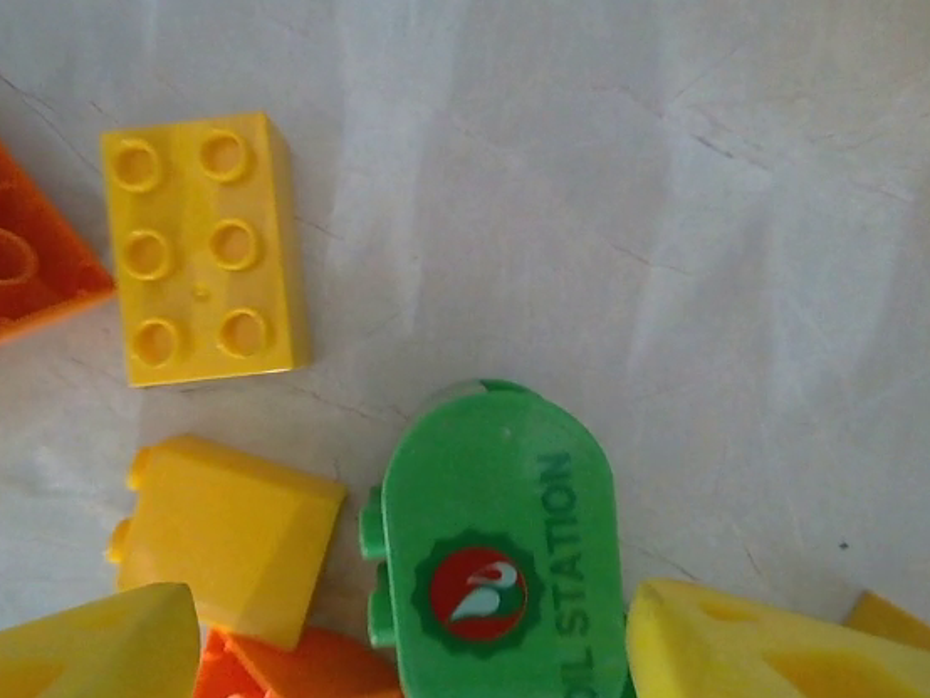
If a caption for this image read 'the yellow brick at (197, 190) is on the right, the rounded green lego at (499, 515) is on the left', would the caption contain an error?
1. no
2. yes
2. yes
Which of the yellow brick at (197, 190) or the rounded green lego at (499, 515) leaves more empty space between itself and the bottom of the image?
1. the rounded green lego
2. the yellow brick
2. the yellow brick
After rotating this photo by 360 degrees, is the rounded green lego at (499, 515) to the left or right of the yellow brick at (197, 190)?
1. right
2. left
1. right
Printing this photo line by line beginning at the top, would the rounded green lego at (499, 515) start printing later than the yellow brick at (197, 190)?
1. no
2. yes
2. yes
